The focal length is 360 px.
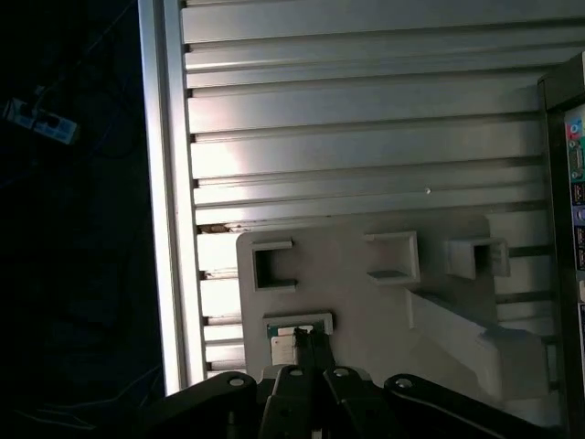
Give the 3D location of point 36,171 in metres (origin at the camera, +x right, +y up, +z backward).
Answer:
(-0.816, 0.176, -1.148)

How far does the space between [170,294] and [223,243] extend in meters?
0.064

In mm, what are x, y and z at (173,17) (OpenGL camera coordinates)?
(-103, 182, -314)

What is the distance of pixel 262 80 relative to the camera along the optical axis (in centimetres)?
31.5

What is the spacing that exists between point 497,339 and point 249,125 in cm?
24.2

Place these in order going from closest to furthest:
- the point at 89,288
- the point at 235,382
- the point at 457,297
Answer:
the point at 235,382 < the point at 457,297 < the point at 89,288

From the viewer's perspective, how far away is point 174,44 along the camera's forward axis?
313 millimetres

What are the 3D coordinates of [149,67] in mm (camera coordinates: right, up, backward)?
(-123, 139, -313)

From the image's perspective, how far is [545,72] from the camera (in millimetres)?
313

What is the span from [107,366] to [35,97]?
0.896 meters

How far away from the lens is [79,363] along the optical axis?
115.3cm

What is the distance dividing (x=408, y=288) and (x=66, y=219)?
1.175 metres

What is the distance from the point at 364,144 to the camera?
314 mm

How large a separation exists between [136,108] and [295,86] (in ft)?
3.314

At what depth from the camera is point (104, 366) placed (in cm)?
115.1

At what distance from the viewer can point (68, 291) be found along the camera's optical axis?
1149 millimetres

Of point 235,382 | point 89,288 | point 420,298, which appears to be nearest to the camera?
point 235,382

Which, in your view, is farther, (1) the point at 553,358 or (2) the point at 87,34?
(2) the point at 87,34

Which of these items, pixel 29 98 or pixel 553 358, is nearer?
pixel 553 358

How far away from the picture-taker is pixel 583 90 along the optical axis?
26.1 centimetres

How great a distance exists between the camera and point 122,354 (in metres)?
1.149

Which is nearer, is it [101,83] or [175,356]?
[175,356]

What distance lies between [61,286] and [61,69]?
0.698 meters
